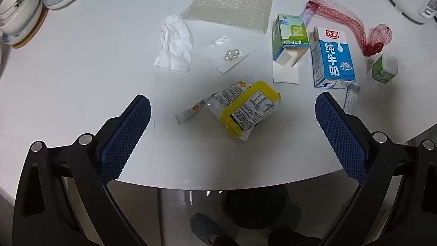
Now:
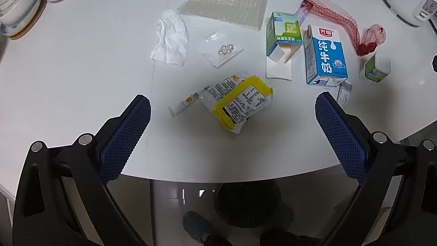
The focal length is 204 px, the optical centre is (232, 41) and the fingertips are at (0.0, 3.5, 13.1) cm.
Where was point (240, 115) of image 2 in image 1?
[247, 121]
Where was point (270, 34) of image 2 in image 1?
[276, 38]
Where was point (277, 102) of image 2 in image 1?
[285, 107]
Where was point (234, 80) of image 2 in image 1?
[241, 85]
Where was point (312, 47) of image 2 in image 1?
[319, 50]
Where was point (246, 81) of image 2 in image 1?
[253, 87]
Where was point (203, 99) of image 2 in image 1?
[210, 107]
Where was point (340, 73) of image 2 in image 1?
[347, 76]
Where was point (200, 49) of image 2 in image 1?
[205, 55]
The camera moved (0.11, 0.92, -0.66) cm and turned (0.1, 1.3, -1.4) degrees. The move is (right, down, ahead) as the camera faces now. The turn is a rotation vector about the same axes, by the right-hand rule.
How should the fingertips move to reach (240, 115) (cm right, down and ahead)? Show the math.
Same point in image 1: (247, 121)
Lens distortion: small
Without the rotation = (247, 121) rotated by (-0.1, -1.3, 1.4) degrees = (240, 122)
Parallax in y = 122 - 115 = 7 px, too small to triangulate
Estimated depth ≈ 29.2 cm
Right of the camera ≈ 1.2 cm
Down from the camera ≈ 11.0 cm
Offset = (right, down, depth) - fingertips = (1.2, 11.0, 29.2) - (0.0, 3.5, 13.1) = (1.2, 7.5, 16.1) cm
Between the fingers? no
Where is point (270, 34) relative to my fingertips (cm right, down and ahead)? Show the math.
Same point in image 1: (276, 38)
Lens distortion: small
Without the rotation = (276, 38) rotated by (-0.1, -1.3, 1.4) degrees = (271, 39)
Parallax in y = 39 - 34 = 5 px, too small to triangulate
Estimated depth ≈ 37.0 cm
Right of the camera ≈ 7.1 cm
Down from the camera ≈ -1.3 cm
Offset = (right, down, depth) - fingertips = (7.1, -1.3, 37.0) - (0.0, 3.5, 13.1) = (7.1, -4.8, 23.9) cm
Between the fingers? no
